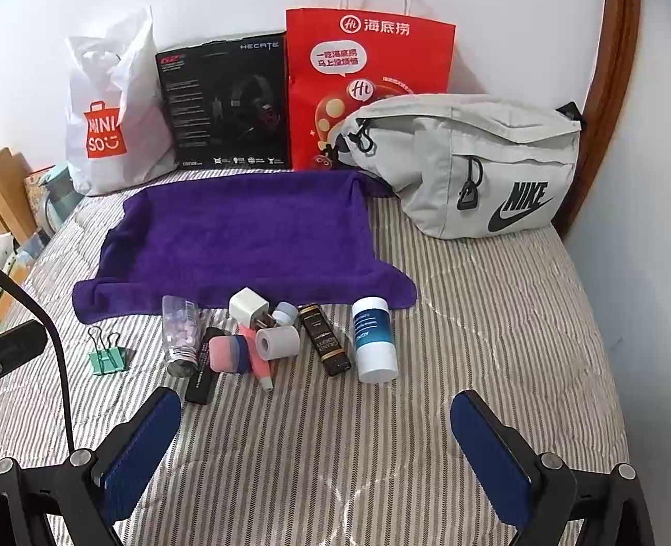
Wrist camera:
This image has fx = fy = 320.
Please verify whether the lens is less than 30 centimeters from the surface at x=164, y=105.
no

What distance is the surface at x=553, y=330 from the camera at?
~32.5 centimeters

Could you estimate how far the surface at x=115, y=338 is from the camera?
~29.2 centimeters

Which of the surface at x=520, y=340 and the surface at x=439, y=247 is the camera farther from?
the surface at x=439, y=247

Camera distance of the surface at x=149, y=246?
~38.3 centimeters

